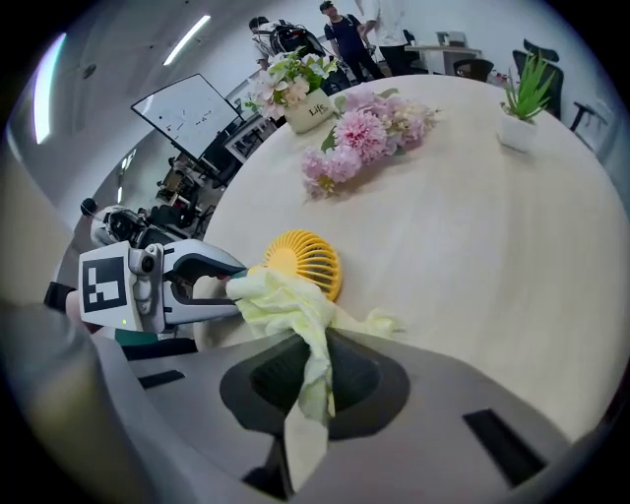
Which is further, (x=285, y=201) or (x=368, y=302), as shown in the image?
(x=285, y=201)

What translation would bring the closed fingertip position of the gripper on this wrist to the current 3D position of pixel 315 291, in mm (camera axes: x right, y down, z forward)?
(5, -27, -2)

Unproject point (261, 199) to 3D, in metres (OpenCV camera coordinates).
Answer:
(-0.113, -0.111, 0.274)

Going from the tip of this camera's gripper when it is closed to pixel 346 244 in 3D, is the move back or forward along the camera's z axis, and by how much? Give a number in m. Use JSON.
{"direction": "forward", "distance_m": 0.045}

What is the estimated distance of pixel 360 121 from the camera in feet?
0.41

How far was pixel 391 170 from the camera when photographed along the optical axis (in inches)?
6.26

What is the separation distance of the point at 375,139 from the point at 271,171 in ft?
0.83

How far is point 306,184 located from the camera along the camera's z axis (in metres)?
0.19

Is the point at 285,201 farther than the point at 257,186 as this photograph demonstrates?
No

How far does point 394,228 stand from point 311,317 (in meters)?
0.11

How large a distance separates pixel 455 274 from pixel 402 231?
6.0cm

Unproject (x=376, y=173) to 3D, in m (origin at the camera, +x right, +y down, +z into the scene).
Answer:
(0.074, -0.103, 0.167)

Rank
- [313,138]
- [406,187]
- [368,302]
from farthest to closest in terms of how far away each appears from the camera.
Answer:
1. [313,138]
2. [406,187]
3. [368,302]

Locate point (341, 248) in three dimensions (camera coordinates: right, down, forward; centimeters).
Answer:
(2.4, -0.7, 15.2)

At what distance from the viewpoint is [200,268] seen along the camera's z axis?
171 millimetres

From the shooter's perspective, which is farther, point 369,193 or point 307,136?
point 307,136

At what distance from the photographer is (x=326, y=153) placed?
14.9 cm

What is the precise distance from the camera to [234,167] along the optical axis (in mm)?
1566

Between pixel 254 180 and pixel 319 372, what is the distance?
39.9 cm

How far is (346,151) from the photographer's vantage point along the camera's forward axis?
0.14 metres

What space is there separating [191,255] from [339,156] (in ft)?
0.69

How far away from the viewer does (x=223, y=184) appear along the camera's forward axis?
1.49 metres

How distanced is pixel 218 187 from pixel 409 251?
2197mm

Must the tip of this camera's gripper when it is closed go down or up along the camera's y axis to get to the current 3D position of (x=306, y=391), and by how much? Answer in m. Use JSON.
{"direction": "down", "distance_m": 0.049}

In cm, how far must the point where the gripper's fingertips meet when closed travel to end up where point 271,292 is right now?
3.8

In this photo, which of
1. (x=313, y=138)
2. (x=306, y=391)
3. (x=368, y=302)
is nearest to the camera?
(x=306, y=391)

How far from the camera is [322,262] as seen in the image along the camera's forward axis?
5.25 inches
